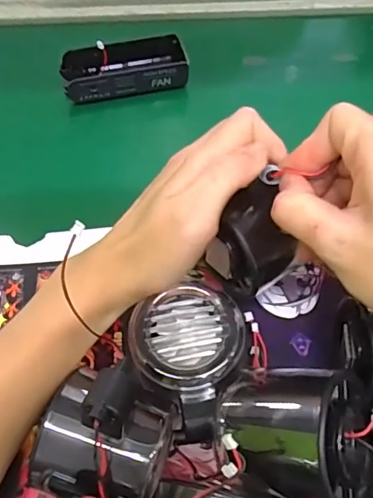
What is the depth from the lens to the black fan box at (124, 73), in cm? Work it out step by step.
Edges: (61, 77), (186, 56)
Actual span parallel to the image plane ≈ 11.2 cm
Span in pixels = √((186 - 61)² + (77 - 56)²) = 127 px
Focal length ≈ 460 px
Depth = focal length · actual span / span in pixels = 460 · 11.2 / 127 = 40.6 cm
